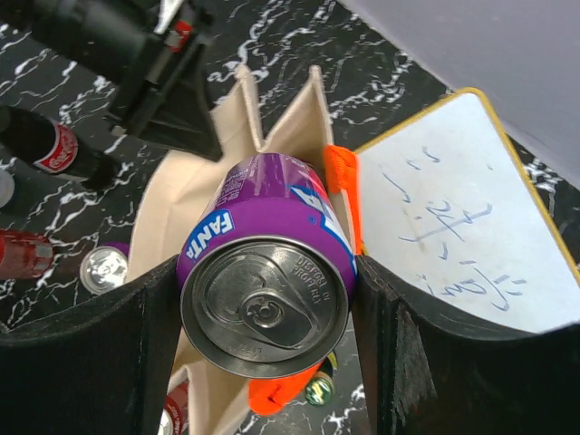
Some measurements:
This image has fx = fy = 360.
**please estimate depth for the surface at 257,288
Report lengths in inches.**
Approximately 4.5 in.

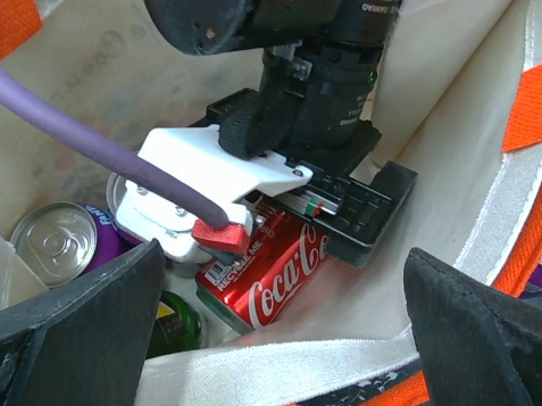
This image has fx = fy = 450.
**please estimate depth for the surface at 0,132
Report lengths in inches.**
Approximately 8.7 in.

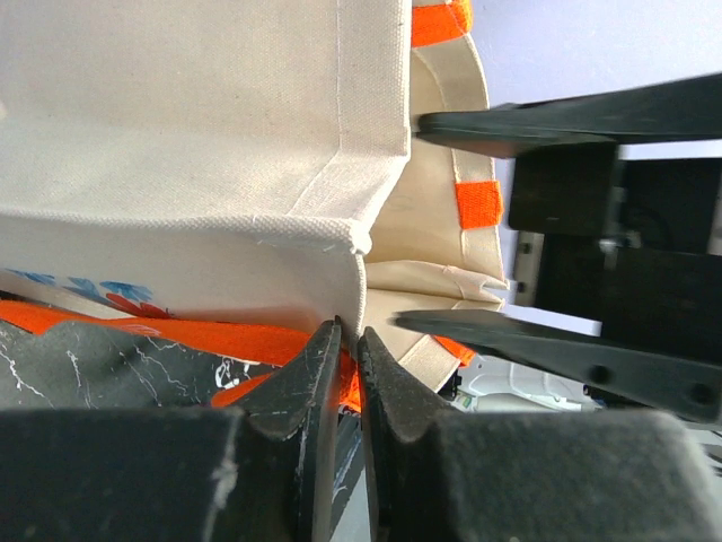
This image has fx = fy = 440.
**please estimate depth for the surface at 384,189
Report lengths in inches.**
Approximately 5.4 in.

